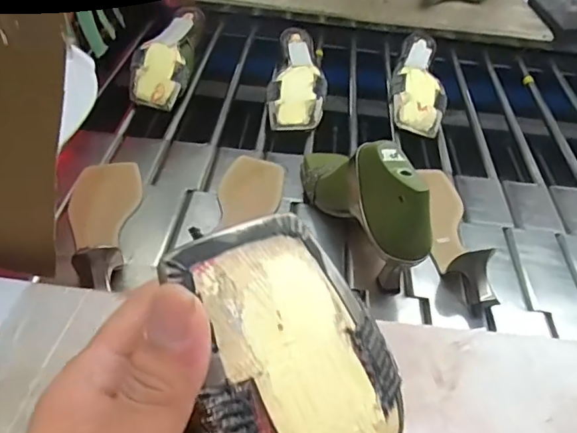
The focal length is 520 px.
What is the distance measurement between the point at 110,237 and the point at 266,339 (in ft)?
1.376

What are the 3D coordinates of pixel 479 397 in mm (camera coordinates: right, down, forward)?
(146, 139, 400)

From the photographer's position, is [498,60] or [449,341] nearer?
[449,341]

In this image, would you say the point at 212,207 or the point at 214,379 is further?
the point at 212,207

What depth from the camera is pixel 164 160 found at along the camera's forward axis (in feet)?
2.190

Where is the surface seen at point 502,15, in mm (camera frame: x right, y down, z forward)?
(416, -390, 1013)

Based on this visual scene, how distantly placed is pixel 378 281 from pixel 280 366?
36.7 centimetres

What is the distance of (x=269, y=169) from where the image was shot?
670mm

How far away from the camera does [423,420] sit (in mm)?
379

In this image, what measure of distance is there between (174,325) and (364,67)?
1136mm

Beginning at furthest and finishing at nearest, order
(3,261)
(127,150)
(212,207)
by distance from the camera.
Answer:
(127,150) → (212,207) → (3,261)

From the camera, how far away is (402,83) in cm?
78.7

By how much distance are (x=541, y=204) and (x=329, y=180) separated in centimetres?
28.8

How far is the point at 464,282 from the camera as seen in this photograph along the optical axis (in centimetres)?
54.3

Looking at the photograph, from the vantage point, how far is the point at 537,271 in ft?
1.907

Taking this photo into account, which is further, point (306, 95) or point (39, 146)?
point (306, 95)

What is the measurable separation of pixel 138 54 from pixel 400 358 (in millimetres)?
583

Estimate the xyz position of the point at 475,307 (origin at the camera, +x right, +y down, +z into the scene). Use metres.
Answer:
(0.186, 0.090, 0.520)

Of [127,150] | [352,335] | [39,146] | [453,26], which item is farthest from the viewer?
[453,26]

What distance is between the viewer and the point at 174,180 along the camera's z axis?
2.095ft

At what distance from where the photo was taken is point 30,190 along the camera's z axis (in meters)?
0.424

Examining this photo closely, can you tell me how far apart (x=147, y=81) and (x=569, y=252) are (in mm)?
598

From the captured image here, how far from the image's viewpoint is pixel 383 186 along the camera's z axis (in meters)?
0.487
